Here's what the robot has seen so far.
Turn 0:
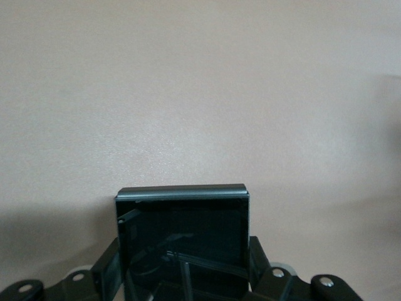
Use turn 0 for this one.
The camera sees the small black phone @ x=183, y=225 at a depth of 12.8 cm.
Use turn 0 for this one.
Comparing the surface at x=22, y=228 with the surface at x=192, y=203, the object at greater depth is the surface at x=22, y=228.
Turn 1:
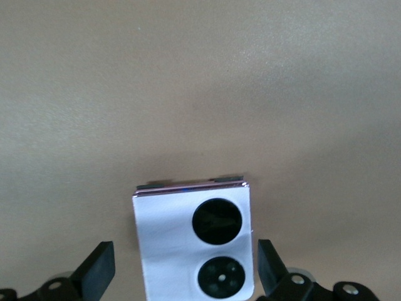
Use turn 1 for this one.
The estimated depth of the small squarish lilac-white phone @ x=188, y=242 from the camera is 15.8 cm.
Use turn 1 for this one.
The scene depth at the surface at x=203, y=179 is 16.5 cm.
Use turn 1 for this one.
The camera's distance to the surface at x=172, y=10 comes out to 14.5 cm.
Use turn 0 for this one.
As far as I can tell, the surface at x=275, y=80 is 24.1 cm from the camera.
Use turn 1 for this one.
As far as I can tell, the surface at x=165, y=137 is 15.8 cm from the camera.
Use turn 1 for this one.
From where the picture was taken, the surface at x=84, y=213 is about 16.3 cm away.
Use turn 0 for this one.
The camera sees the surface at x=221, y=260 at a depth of 13.1 cm.
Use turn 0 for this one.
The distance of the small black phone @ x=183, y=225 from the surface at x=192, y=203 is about 1.3 cm.
